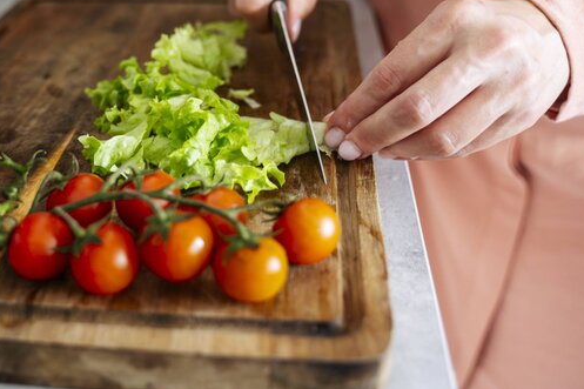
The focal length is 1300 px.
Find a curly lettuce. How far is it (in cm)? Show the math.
Location: (193, 115)
Opposite edges: (87, 89), (322, 148)
Apparent span = √((322 − 87)² + (148 − 89)²) = 242 px
True span ≈ 16.9 cm
Depth = focal length × true span / apparent span = 1300 × 16.9 / 242 = 90.8 cm
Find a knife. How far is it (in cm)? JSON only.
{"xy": [288, 53], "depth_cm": 94.9}
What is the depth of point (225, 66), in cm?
101.6
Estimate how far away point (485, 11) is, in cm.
84.2
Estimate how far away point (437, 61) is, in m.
0.85
